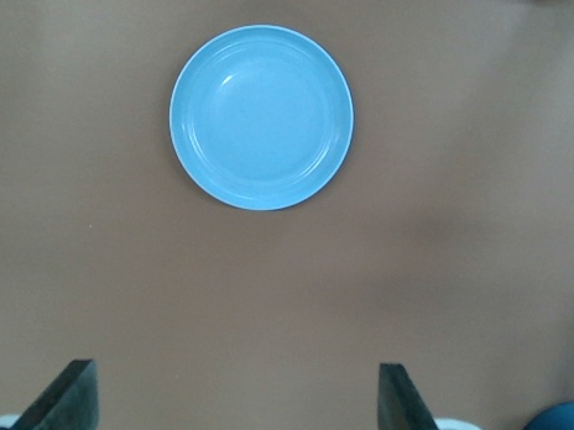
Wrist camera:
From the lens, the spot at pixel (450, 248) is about 0.583 m away.
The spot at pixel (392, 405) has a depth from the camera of 0.133 m.
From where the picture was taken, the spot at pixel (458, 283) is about 0.594 m away.
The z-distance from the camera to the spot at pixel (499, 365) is 0.624 m.
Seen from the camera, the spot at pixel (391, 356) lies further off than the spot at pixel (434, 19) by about 0.094 m.
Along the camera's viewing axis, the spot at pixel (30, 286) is 0.572 m out.
